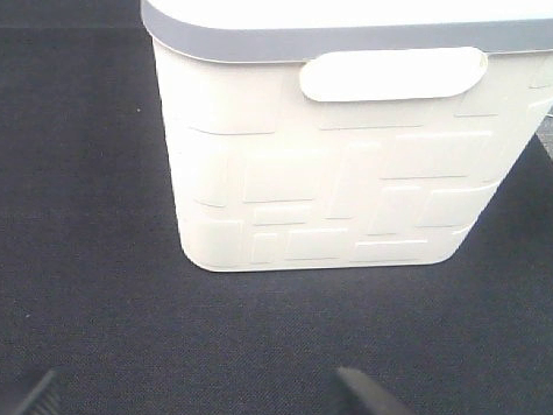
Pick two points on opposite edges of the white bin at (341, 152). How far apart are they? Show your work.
Physical span ≈ 21.2 cm
Opposite edges: (165, 136), (532, 136)
Apparent span = 532 - 165 = 367 px
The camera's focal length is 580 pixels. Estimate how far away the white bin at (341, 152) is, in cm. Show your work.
Distance from the camera = focal length · physical span / apparent span = 580 · 21.2 / 367 = 33.5 cm
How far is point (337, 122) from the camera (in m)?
0.320
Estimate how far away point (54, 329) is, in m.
0.419
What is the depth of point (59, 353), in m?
0.408
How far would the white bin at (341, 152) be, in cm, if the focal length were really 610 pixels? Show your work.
Distance from the camera = focal length · physical span / apparent span = 610 · 21.2 / 367 = 35.2 cm
